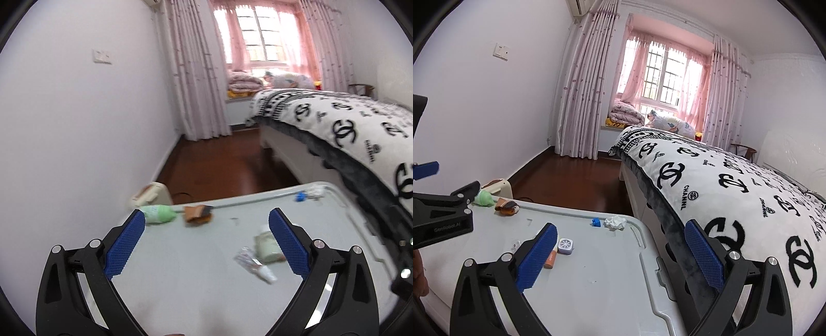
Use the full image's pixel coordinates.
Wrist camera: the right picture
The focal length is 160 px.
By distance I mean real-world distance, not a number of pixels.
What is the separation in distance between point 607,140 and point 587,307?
204.9 centimetres

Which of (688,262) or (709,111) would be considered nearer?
(688,262)

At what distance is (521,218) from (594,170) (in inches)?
58.93

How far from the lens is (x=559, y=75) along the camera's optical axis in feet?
5.243

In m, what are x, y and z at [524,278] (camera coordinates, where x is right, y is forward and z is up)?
(-0.050, 0.058, -0.050)

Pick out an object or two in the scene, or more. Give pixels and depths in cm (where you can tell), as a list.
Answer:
- grey plastic lid (599, 274): 27.6 cm
- orange tube (550, 260)
- small blue block (595, 222): 40.1 cm
- crumpled white tissue (615, 222): 40.5 cm
- black-and-white blanket (736, 186): 31.0 cm
- white square case (566, 246): 30.8 cm

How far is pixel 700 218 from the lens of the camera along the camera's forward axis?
28.0cm

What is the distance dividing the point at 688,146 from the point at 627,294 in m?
0.663

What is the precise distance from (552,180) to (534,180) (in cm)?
19.1

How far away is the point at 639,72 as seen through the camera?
7.372 feet

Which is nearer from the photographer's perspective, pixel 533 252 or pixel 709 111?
pixel 533 252

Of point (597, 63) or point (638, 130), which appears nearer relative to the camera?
point (638, 130)

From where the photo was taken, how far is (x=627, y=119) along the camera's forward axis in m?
2.040

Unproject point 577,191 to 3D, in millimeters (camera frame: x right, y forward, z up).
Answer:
(-388, 1357, -103)

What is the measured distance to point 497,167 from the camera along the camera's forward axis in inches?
34.29

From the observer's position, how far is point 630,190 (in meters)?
1.116

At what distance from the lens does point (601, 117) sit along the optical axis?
6.317 ft

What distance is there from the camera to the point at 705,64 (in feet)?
7.224
